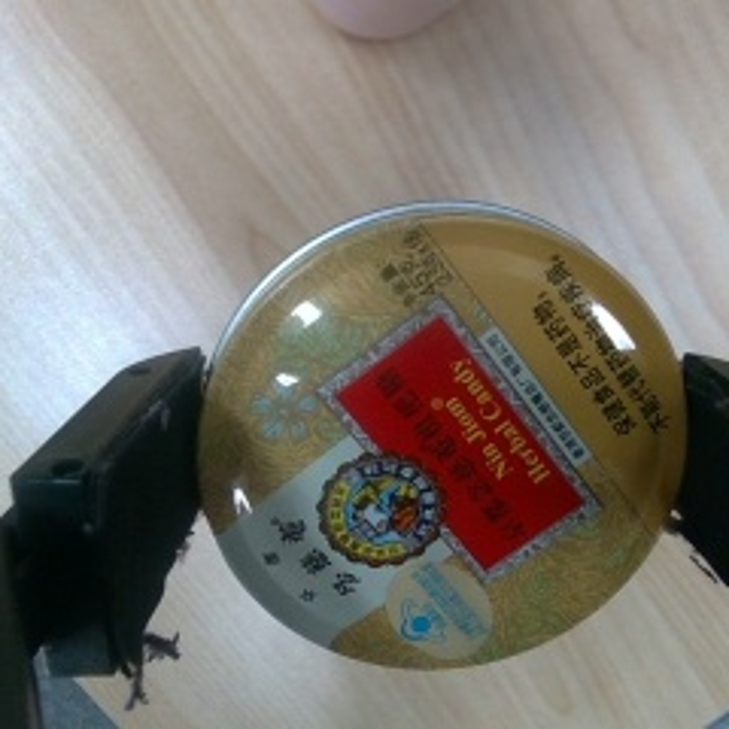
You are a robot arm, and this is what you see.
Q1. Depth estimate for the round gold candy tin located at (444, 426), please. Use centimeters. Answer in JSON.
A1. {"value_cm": 8.5}

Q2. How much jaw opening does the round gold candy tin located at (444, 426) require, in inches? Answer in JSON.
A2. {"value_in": 2.6}

